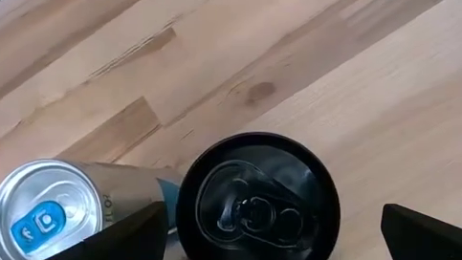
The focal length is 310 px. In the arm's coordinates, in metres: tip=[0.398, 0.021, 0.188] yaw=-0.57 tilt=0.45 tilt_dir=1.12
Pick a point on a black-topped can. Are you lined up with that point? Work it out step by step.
Black-topped can: pixel (257, 210)
Spot straight below the gripper: (283, 214)
Error right in the picture ≈ -0.009 m
Error up in the picture ≈ 0.001 m
Picture right, in the arm's axes = (cos(yaw), sin(yaw)) = (cos(-0.57), sin(-0.57)) = (0.842, -0.540)
Picture up, in the arm's axes = (-sin(yaw), cos(yaw)) = (0.540, 0.842)
Move = error right · picture right + error up · picture up = -0.009 · (0.842, -0.540) + 0.001 · (0.540, 0.842) = (-0.007, 0.006) m
New position = tip + move = (0.398, 0.021) + (-0.007, 0.006) = (0.391, 0.027) m
Length of the move = √((-0.007)² + 0.006²) = 0.009 m
Lined up (within 0.02 m)? 0.009 < 0.02, so yes
